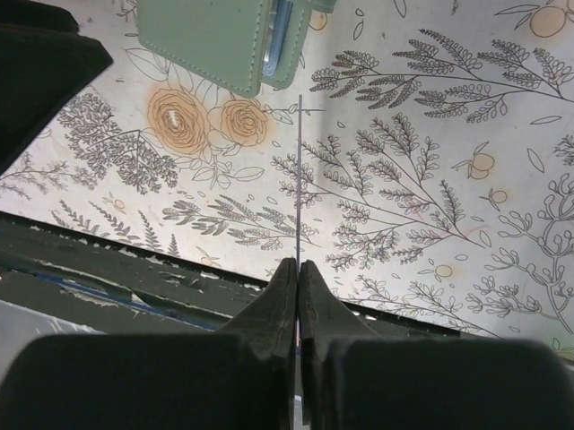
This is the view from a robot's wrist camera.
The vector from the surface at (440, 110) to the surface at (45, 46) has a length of 0.17 m.
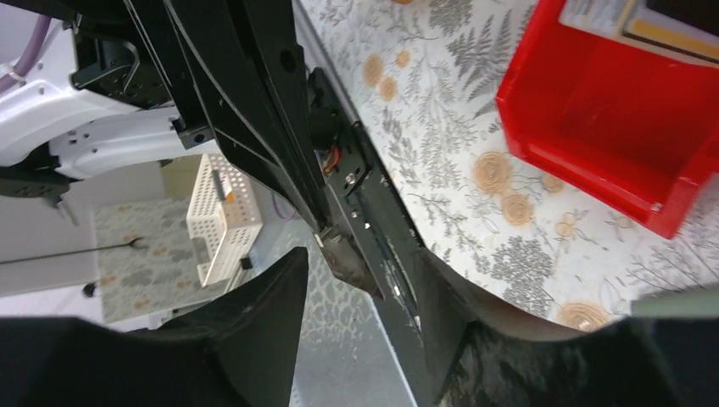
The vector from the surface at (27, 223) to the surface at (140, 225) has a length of 0.52 m.
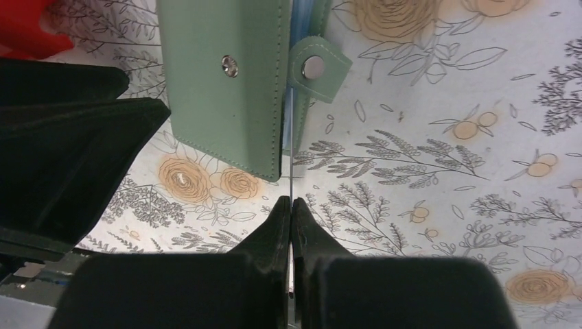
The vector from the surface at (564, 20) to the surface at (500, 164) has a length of 0.07 m.
